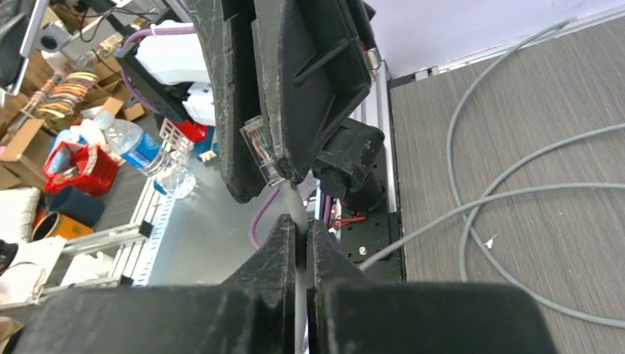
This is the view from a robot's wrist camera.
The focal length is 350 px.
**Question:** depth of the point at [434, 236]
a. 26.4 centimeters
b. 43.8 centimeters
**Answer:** b. 43.8 centimeters

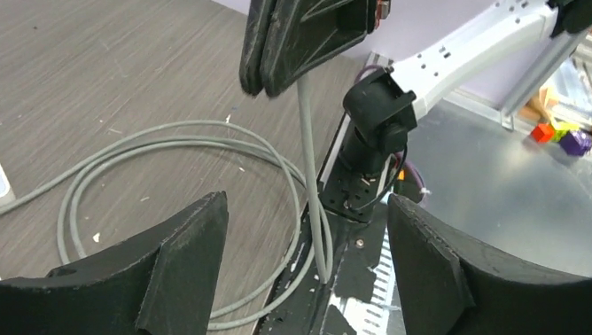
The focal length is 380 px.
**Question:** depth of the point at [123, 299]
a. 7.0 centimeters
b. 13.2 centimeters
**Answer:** a. 7.0 centimeters

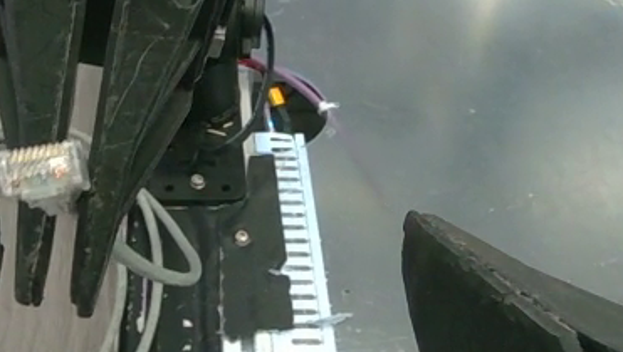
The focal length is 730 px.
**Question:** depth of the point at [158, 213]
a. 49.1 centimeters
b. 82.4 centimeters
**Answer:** a. 49.1 centimeters

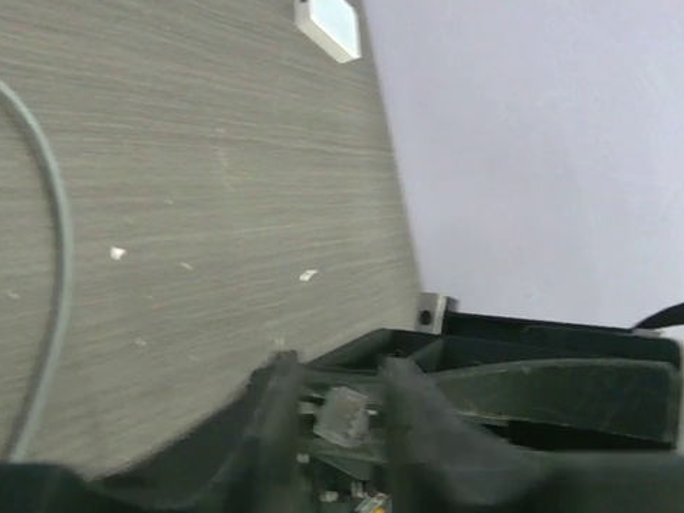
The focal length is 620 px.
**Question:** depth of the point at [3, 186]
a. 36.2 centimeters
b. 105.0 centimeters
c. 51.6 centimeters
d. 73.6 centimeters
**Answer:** a. 36.2 centimeters

